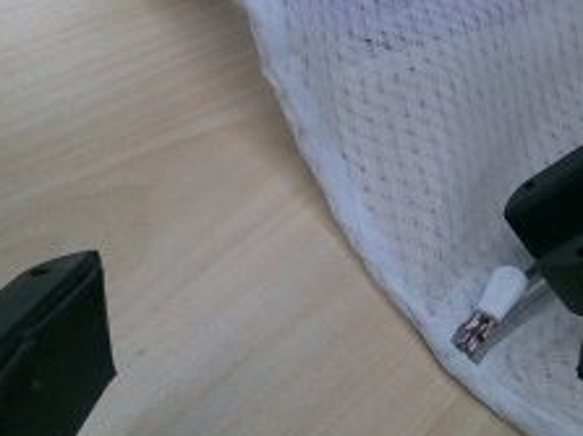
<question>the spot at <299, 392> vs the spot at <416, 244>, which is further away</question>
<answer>spot at <416, 244></answer>
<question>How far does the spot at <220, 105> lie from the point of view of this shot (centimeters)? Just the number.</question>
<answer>20.0</answer>
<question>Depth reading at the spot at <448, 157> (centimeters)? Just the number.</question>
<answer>20.3</answer>
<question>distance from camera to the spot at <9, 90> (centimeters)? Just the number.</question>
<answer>18.6</answer>
